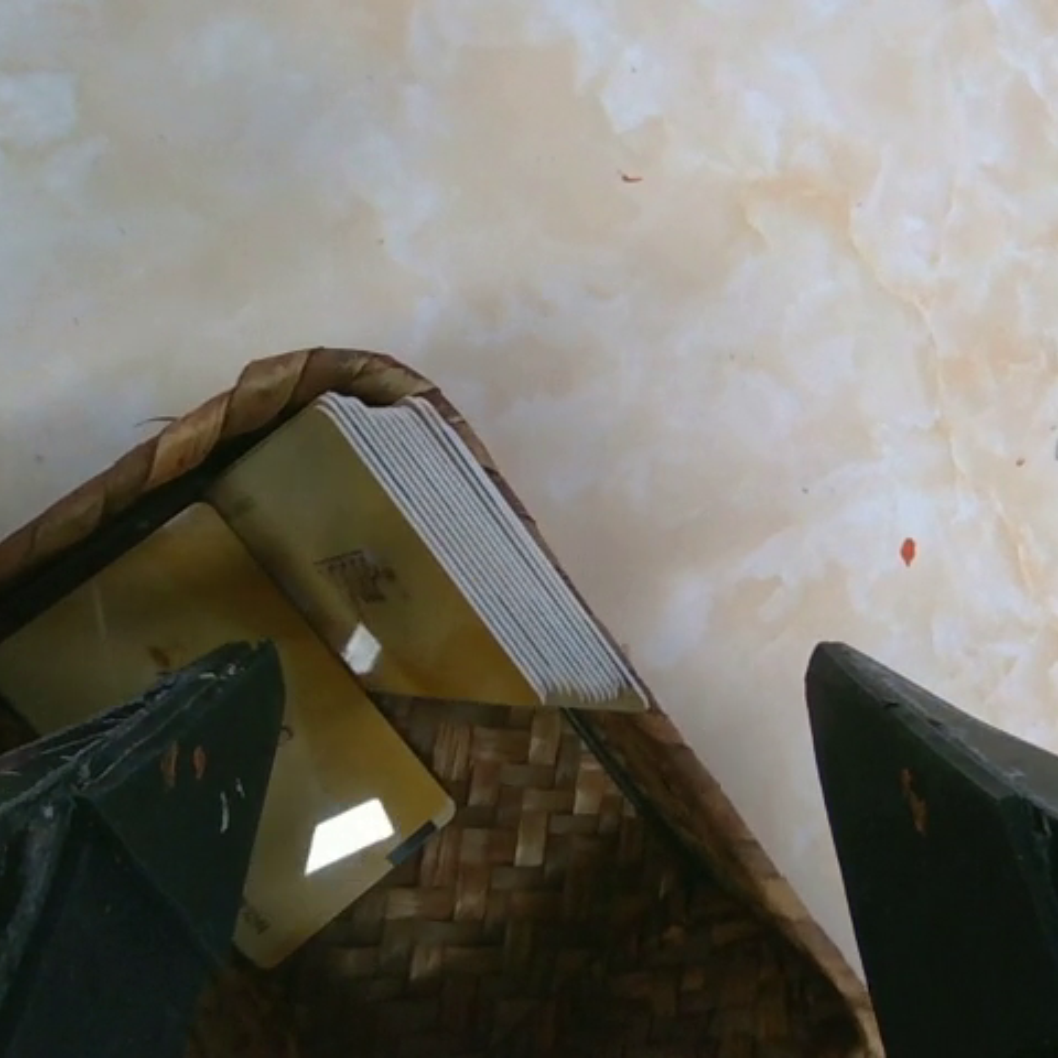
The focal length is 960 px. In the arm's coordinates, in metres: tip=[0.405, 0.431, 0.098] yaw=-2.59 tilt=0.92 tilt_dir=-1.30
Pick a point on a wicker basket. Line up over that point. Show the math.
Wicker basket: pixel (589, 926)
Going straight down, the gripper lands at: (535, 666)
Offset right in the picture ≈ 0.040 m
Offset up in the picture ≈ -0.075 m
Picture right, in the arm's axes = (cos(yaw), sin(yaw)) = (cos(-2.59), sin(-2.59)) = (-0.852, -0.524)
Picture up, in the arm's axes = (-sin(yaw), cos(yaw)) = (0.524, -0.852)
Move = offset right × picture right + offset up × picture up = 0.040 × (-0.852, -0.524) + (-0.075) × (0.524, -0.852) = (-0.073, 0.043) m
Goal = tip + move = (0.405, 0.431) + (-0.073, 0.043) = (0.332, 0.474) m
Length of the move = √((-0.073)² + 0.043²) = 0.085 m
Lined up before the move (within 0.02 m)? 0.085 ≥ 0.02, so no
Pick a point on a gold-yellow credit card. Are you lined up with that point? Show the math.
Gold-yellow credit card: pixel (179, 600)
Going straight down, the gripper lands at: (535, 666)
Offset right in the picture ≈ -0.053 m
Offset up in the picture ≈ 0.007 m
Picture right, in the arm's axes = (cos(yaw), sin(yaw)) = (cos(-2.59), sin(-2.59)) = (-0.852, -0.524)
Picture up, in the arm's axes = (-sin(yaw), cos(yaw)) = (0.524, -0.852)
Move = offset right × picture right + offset up × picture up = -0.053 × (-0.852, -0.524) + 0.007 × (0.524, -0.852) = (0.049, 0.022) m
Goal = tip + move = (0.405, 0.431) + (0.049, 0.022) = (0.454, 0.453) m
Length of the move = √(0.049² + 0.022²) = 0.054 m
Lined up (within 0.02 m)? 0.054 ≥ 0.02, so no
